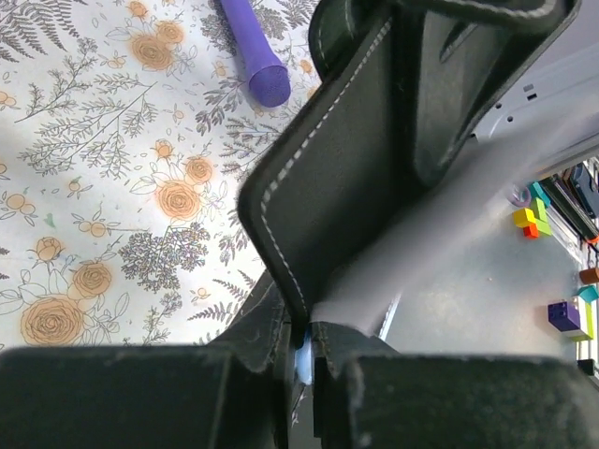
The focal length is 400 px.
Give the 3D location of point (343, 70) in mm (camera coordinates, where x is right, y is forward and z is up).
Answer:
(11, 98, 37)

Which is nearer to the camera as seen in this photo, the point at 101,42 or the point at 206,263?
the point at 206,263

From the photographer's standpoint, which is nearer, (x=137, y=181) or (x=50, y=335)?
(x=50, y=335)

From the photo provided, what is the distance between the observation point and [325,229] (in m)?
0.109

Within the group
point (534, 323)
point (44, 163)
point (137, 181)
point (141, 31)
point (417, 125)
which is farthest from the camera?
point (534, 323)

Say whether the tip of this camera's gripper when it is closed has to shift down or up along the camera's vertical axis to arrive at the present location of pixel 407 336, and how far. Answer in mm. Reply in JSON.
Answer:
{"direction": "down", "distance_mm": 113}

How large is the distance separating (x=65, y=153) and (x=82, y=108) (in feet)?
0.170

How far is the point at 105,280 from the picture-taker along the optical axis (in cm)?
32.7

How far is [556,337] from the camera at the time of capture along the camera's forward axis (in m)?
0.653

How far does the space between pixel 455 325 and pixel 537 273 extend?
272 mm

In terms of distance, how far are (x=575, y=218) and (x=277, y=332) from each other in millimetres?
953

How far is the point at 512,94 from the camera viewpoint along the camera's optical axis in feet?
1.277

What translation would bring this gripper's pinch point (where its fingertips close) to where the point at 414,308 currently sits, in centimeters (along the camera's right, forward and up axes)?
(14.2, 34.9, -8.4)

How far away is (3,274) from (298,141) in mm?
299

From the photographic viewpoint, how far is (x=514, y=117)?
0.387 metres

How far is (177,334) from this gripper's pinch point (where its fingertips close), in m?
0.230

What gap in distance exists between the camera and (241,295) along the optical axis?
15.17 inches

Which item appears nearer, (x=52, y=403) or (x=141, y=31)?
(x=52, y=403)

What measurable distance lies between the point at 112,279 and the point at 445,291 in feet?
1.363

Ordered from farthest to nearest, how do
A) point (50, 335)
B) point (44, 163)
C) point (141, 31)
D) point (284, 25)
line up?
point (284, 25) → point (141, 31) → point (44, 163) → point (50, 335)

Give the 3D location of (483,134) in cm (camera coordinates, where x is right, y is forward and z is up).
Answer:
(18.5, 40.1, 9.1)

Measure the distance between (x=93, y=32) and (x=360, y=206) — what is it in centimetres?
40.7

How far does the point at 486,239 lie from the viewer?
0.644 meters

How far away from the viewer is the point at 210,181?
1.353ft

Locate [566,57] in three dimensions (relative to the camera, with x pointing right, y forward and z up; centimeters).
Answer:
(24.8, 36.5, 15.5)

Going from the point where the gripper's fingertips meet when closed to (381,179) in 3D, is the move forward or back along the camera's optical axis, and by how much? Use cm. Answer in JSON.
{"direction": "back", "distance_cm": 2.6}

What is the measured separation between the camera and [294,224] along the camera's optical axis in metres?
0.098
